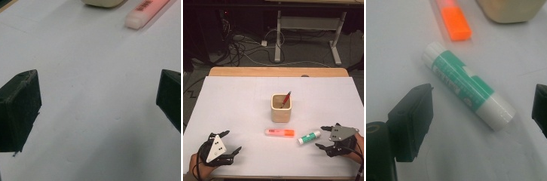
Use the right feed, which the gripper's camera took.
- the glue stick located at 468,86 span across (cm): 2.5
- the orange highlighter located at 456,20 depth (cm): 18.2
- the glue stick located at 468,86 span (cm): 9.6
